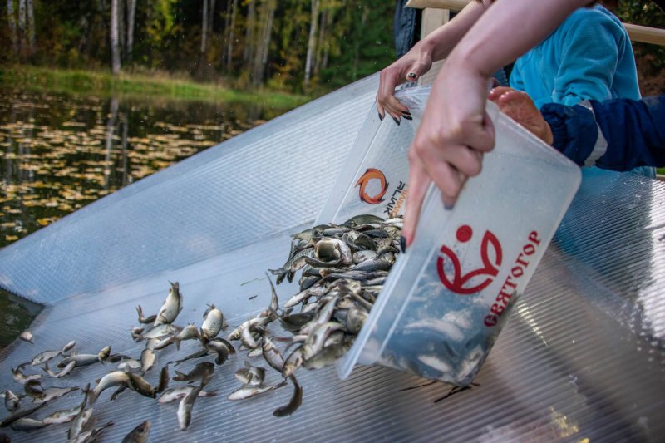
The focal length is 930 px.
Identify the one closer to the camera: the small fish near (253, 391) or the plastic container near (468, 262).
The plastic container.
